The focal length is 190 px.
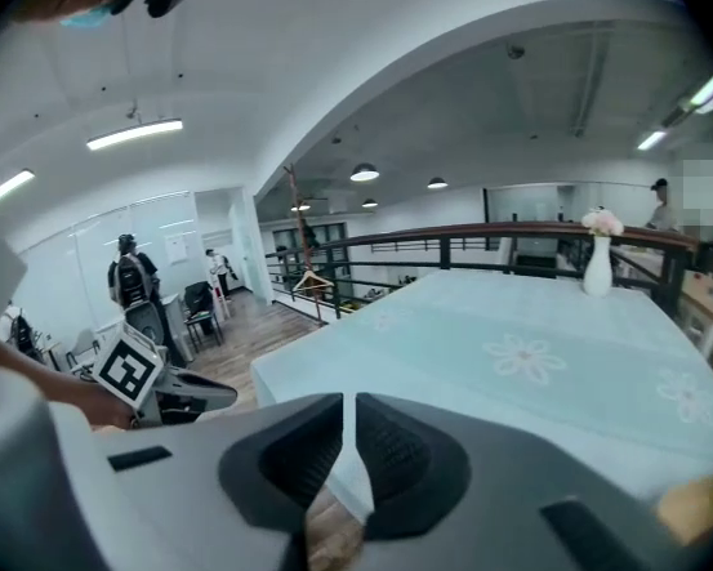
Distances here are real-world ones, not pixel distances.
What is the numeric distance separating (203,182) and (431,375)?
13.147 ft

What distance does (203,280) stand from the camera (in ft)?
8.97

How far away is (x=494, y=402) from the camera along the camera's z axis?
0.733 feet

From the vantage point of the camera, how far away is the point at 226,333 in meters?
2.46

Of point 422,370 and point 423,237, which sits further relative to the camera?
point 423,237

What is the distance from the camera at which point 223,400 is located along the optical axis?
211 millimetres

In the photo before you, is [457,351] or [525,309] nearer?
[457,351]

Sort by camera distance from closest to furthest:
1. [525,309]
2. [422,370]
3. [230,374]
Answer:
[422,370] < [525,309] < [230,374]

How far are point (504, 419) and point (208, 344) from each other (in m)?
3.00

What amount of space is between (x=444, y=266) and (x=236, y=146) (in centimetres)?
398.6

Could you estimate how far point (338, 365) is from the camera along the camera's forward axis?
37.4 cm

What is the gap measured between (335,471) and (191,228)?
3.82m

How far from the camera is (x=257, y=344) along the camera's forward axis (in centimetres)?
201.8

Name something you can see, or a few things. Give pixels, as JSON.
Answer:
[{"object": "container", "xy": [699, 504]}, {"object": "white vase", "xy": [596, 267]}]

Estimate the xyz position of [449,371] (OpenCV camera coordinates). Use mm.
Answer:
(165, 150, 309)

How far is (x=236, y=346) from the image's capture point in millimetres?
2044

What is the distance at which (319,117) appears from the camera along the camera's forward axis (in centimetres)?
146.8

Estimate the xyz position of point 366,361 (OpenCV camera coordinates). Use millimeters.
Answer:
(22, 153, 375)
